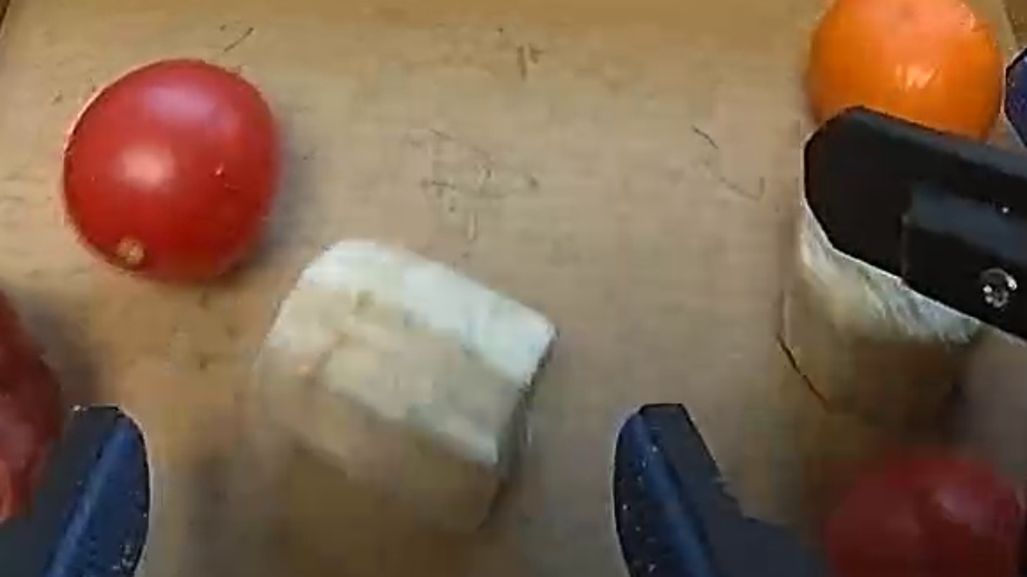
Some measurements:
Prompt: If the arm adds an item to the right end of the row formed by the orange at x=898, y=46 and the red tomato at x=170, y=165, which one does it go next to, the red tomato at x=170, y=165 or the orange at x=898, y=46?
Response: the orange

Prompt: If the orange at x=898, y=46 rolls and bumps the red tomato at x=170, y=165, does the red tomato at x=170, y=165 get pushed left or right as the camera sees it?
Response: left

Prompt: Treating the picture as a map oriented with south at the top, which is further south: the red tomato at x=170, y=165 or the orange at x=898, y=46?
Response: the orange

